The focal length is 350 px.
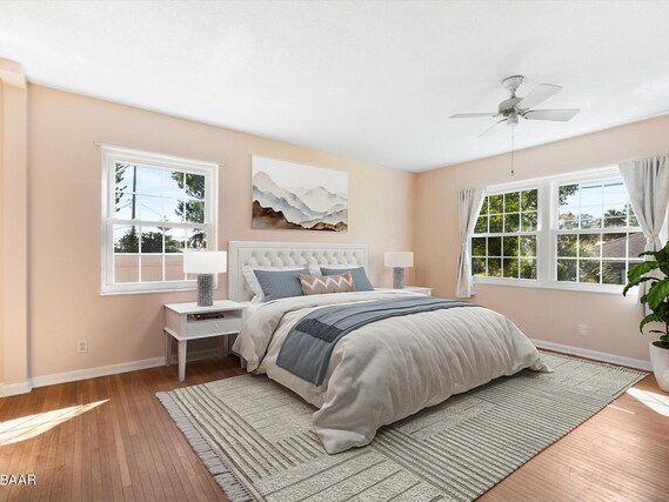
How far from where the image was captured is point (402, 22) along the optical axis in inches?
84.7

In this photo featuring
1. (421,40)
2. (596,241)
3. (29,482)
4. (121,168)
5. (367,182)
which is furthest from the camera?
(367,182)

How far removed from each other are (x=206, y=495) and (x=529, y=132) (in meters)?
4.54

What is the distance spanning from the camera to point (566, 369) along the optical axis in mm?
3584

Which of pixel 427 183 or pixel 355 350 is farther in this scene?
pixel 427 183

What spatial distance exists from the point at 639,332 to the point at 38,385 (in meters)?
5.79

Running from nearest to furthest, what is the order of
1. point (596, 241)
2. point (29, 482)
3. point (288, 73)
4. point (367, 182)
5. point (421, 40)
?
point (29, 482)
point (421, 40)
point (288, 73)
point (596, 241)
point (367, 182)

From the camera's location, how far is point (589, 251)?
14.1 ft

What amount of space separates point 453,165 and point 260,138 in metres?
3.06

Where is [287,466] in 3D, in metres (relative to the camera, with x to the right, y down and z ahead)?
(-0.25, 1.15, 1.85)

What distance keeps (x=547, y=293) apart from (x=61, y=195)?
5.44 m

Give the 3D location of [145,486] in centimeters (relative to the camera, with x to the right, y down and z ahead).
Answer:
(-94, 117, 168)

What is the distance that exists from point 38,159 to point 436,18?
3310 mm

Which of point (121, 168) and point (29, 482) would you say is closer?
point (29, 482)

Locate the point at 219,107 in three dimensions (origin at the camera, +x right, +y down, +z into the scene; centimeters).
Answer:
(-114, -142, 338)

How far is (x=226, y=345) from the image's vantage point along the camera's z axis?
3788 mm

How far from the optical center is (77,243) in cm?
305

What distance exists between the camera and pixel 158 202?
11.9 feet

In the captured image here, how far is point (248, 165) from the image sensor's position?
416cm

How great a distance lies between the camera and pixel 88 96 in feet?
10.2

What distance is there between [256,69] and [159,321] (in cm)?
257

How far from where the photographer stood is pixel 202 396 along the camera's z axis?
272 cm

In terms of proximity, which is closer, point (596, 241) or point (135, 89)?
point (135, 89)
